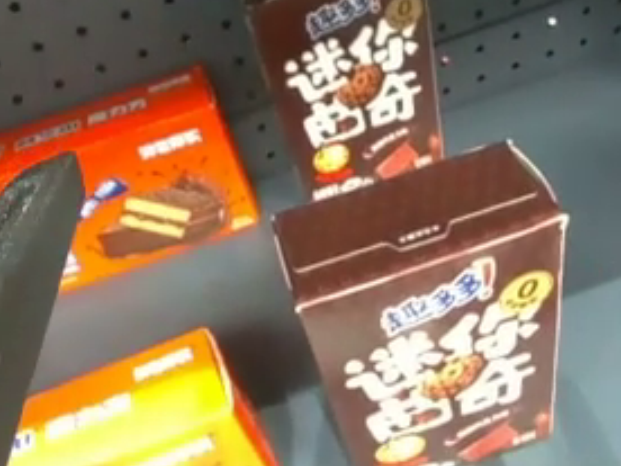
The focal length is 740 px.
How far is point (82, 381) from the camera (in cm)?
28.0
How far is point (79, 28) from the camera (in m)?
0.398
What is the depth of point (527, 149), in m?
0.462
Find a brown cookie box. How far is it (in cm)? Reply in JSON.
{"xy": [428, 325], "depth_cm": 25.0}
